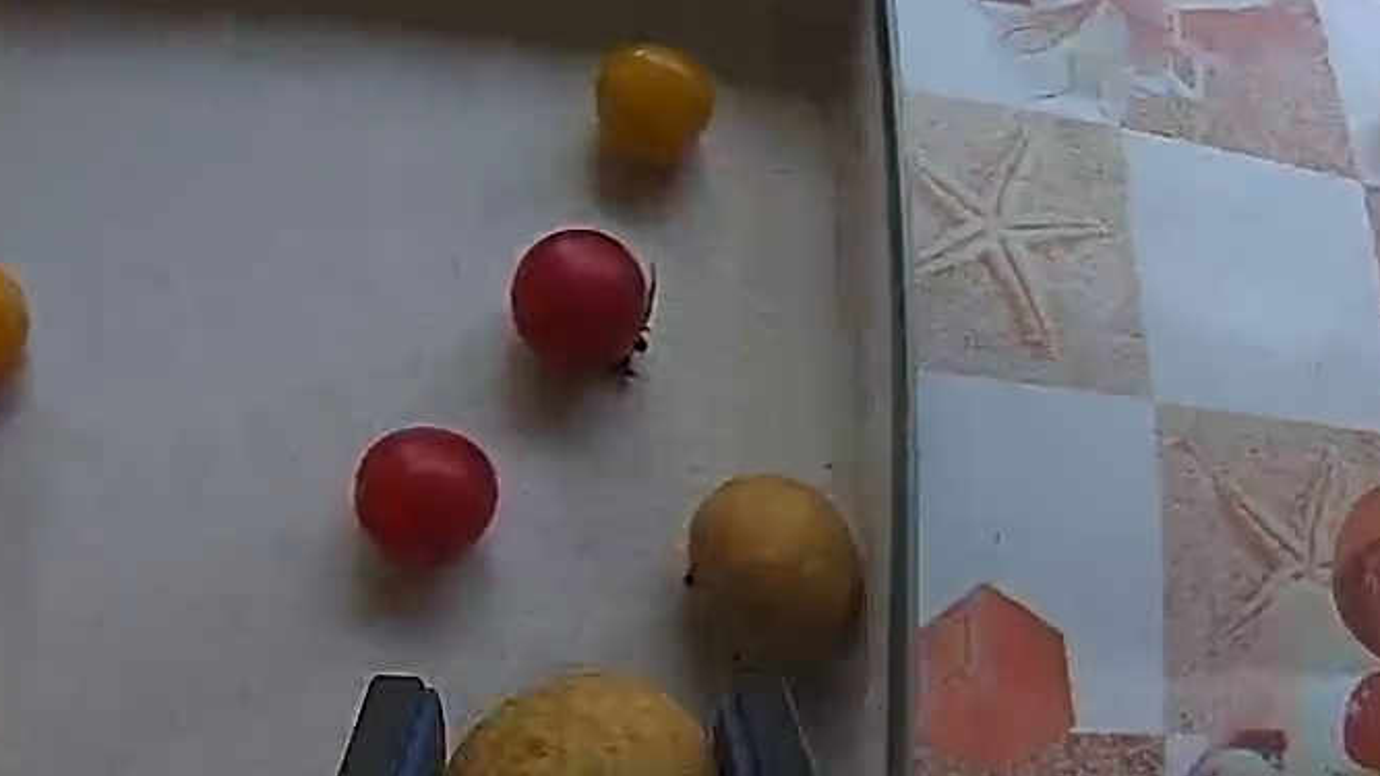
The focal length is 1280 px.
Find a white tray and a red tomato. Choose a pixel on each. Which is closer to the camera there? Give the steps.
White tray: at (261, 96), depth ~ 23.3 cm
Red tomato: at (423, 499), depth ~ 18.7 cm
Compare the depths: 18.7 < 23.3
Closer: red tomato
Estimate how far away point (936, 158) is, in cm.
24.5
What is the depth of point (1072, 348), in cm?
23.0
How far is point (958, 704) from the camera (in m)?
0.203
